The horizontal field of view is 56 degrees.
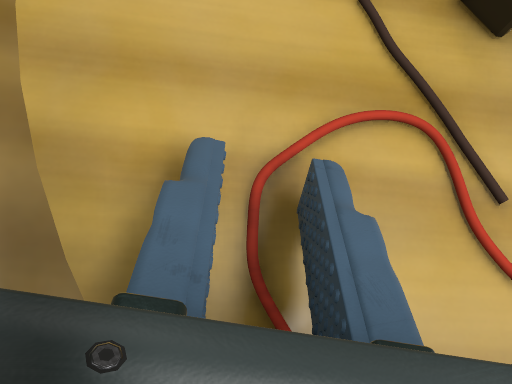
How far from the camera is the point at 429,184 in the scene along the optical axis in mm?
186

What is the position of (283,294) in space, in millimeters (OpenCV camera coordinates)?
(9, 35, 163)

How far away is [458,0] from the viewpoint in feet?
0.73

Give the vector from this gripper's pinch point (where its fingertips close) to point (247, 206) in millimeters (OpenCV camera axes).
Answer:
(-5, 10, 19)

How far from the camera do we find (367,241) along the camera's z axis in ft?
0.37

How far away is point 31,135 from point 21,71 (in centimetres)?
2.7

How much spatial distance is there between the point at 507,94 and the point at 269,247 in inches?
5.05

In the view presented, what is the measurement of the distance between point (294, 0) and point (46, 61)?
0.344 ft

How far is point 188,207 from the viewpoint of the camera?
110 millimetres

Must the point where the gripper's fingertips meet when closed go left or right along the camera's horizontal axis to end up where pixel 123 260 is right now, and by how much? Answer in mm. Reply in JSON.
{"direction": "left", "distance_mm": 46}

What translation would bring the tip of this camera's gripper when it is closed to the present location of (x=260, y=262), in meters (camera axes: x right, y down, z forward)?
(-0.001, 0.030, 0.013)

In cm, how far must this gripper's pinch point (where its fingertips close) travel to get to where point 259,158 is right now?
2.7

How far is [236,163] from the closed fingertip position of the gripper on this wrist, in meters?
0.03

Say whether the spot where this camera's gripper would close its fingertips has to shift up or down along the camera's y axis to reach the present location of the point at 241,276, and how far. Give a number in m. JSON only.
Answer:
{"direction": "down", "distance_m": 0.034}

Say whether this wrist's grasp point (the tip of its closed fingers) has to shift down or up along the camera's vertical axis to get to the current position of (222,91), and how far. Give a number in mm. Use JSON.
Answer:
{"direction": "up", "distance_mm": 34}

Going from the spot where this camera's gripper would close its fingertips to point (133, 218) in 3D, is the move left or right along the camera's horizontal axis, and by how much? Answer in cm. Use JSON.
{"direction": "left", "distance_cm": 4.4}

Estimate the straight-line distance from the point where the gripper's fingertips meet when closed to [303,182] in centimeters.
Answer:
3.0

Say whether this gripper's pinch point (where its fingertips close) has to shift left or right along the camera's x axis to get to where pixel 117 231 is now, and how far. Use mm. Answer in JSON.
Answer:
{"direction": "left", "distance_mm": 49}

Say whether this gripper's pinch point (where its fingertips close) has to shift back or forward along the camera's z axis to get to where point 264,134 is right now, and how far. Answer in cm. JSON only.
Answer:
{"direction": "forward", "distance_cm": 3.0}

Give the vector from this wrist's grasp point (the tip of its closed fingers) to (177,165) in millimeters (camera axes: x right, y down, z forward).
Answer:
(-31, -5, 20)
